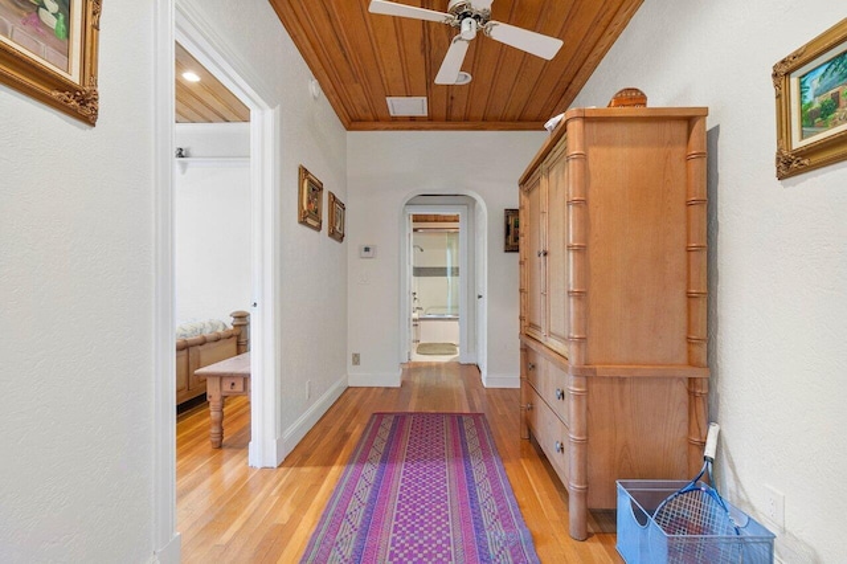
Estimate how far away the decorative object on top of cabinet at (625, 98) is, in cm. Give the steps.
Endpoints: (608, 102), (647, 102)
Real size ≈ 15.9 cm
Apparent size = 647 - 608 = 39 px
Focal length ≈ 390 px
Depth = focal length * real size / apparent size = 390 * 15.9 / 39 = 159.0 cm
